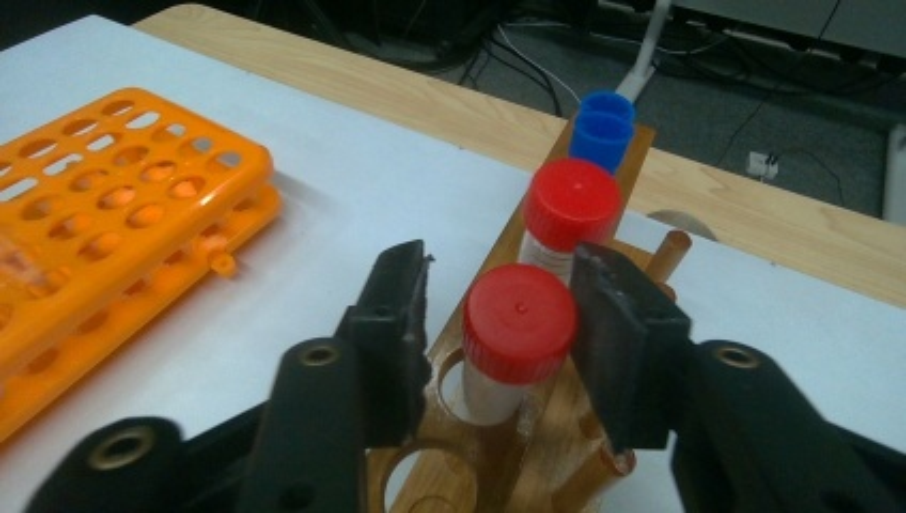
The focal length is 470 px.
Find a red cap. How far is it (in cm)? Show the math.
Location: (520, 315)
Opposite edges: (520, 263), (520, 383)
Apparent size = 383 - 263 = 120 px
Actual size ≈ 1.9 cm
Distance = focal length × actual size / apparent size = 470 × 1.9 / 120 = 7.4 cm
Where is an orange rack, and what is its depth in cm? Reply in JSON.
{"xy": [139, 195], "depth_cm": 21.9}
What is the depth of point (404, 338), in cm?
7.4
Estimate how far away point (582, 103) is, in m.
0.14
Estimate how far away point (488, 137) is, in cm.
36.1
